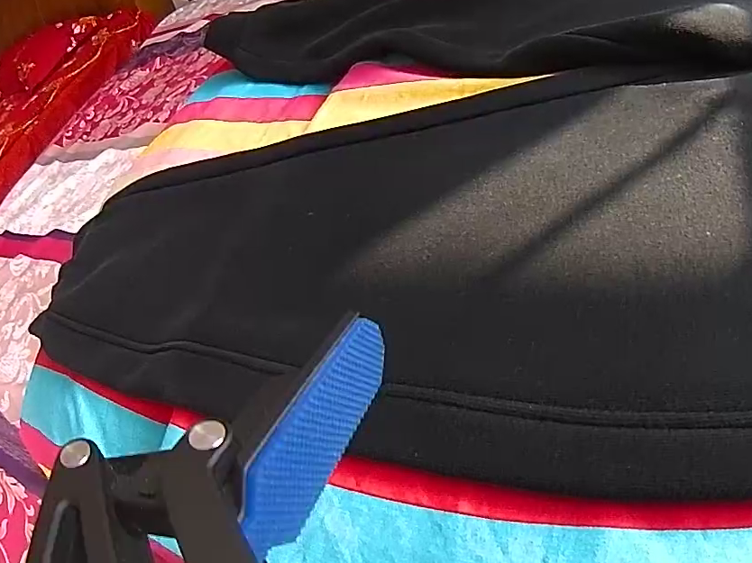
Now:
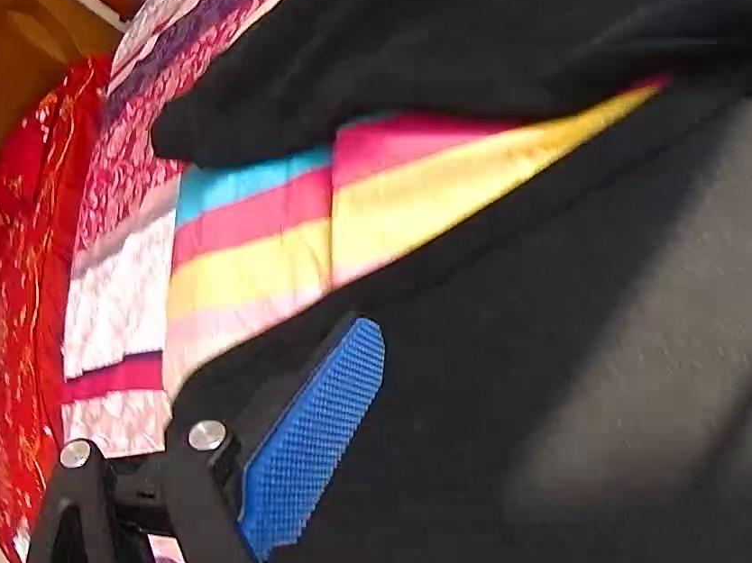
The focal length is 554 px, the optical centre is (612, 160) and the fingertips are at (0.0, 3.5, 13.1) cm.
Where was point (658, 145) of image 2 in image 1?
[557, 95]
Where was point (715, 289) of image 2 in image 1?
[558, 170]
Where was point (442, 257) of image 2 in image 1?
[383, 128]
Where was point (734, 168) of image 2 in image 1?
[600, 115]
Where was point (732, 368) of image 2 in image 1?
[549, 210]
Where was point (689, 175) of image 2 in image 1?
[570, 113]
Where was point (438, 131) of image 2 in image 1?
[420, 73]
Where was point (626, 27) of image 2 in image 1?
[567, 32]
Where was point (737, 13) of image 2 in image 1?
[637, 32]
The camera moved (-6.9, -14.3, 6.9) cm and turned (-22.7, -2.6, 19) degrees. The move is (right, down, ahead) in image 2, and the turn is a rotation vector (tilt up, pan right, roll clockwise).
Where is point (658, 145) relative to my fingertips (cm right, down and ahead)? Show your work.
In image 1: (557, 95)
Lens distortion: small
Corrected for the turn = (557, 95) rotated by (22.7, 2.6, -19) degrees = (517, -125)
Parallax in y = -125 − 145 = -270 px
Pixels from centre = -125 − 160 = -285 px
Depth = (focal length × move down − pixels from centre × move ahead) ÷ parallax = (554 × (-14.3) − (-285) × 6.9) ÷ (-270) = (-7922.2 − (-1966.5)) ÷ (-270) = -5955.7 ÷ (-270) = 22.1 cm
Right of the camera = (x − centre x) × depth ÷ focal length = (658 − 612) × 22.1 ÷ 554 = 1.8 cm
Down from the camera = (y − centre y) × depth ÷ focal length = (145 − 160) × 22.1 ÷ 554 = -0.6 cm
Offset = (right, down, depth) − fingertips = (1.8, -0.6, 22.1) − (0.0, 3.5, 13.1) = (1.8, -4.1, 9.0) cm
Between the fingers? no
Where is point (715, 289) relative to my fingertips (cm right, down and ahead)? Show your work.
In image 1: (558, 170)
Lens distortion: small
Corrected for the turn = (558, 170) rotated by (22.7, 2.6, -19) degrees = (549, -41)
Parallax in y = -41 − 289 = -330 px
Pixels from centre = -41 − 160 = -201 px
Depth = (focal length × move down − pixels from centre × move ahead) ÷ parallax = (554 × (-14.3) − (-201) × 6.9) ÷ (-330) = (-7922.2 − (-1386.9)) ÷ (-330) = -6535.3 ÷ (-330) = 19.8 cm
Right of the camera ≈ 3.8 cm
Down from the camera ≈ 4.8 cm
Offset = (right, down, depth) − fingertips = (3.8, 4.8, 19.8) − (0.0, 3.5, 13.1) = (3.8, 1.3, 6.7) cm
Between the fingers? no
